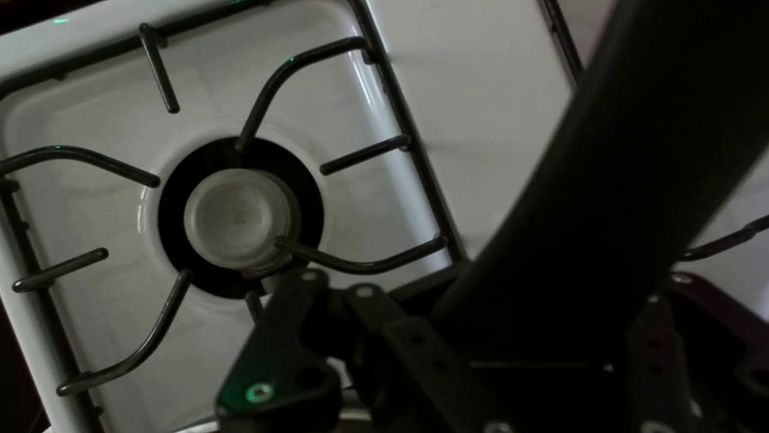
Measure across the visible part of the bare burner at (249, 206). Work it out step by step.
Actual size ≈ 6.3 cm
Edge pixels: (224, 268), (264, 171)
Size in pixels = √((264 − 224)² + (268 − 171)²) = 105 px
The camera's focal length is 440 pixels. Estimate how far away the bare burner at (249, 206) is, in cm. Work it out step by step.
Depth = focal length × actual size ÷ size in pixels = 440 × 6.3 ÷ 105 = 26.4 cm
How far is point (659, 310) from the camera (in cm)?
10.5
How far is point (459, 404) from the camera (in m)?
0.075
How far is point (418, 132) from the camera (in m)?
0.265
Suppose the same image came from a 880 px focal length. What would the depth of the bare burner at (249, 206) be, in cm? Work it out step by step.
Depth = focal length × actual size ÷ size in pixels = 880 × 6.3 ÷ 105 = 52.8 cm
